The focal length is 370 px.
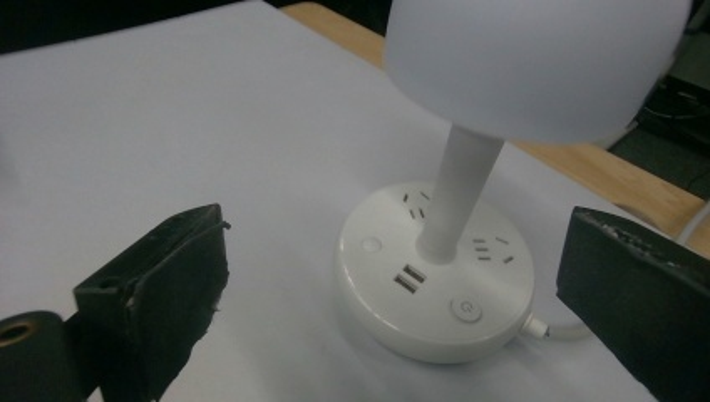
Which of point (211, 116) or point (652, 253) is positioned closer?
point (652, 253)

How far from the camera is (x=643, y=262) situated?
67 mm

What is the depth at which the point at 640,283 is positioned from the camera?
0.222ft

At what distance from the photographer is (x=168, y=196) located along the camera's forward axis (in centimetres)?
26.9

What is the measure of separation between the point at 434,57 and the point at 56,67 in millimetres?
448

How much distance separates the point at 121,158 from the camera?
29.5cm

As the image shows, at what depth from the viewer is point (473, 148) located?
0.150m

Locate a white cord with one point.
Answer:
[556,329]

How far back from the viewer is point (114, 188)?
27.2cm

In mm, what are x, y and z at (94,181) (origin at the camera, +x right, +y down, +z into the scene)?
(-198, -14, 276)

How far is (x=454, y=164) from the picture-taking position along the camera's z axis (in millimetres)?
161

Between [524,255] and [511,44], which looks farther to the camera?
[524,255]

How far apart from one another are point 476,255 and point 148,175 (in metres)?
0.249

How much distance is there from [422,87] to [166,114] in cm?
30.2

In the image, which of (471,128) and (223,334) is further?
(223,334)

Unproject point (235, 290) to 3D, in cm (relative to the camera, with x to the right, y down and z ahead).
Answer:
(-7.3, 5.5, 22.2)

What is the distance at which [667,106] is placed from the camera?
5.375 ft

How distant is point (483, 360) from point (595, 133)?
14.6cm
